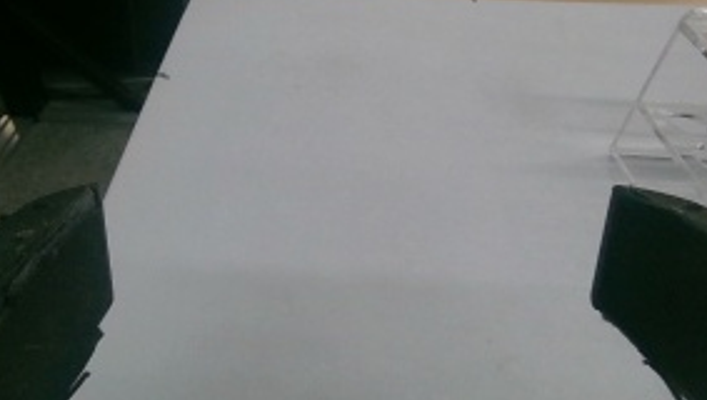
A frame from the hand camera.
distance from the surface at <316, 71> to the surface at <398, 51> ... 58 millimeters
nearer the camera, the surface at <73, 133> or the surface at <316, 71> ... the surface at <316, 71>
the surface at <11, 63> depth beyond the surface at <313, 358> ... 1049 millimeters
depth diff the surface at <156, 41> - the surface at <398, 51> ... 1038 millimeters
range the surface at <11, 63> to the surface at <73, 133> ... 216 millimeters
the surface at <503, 306> distance to camera ... 205 millimeters
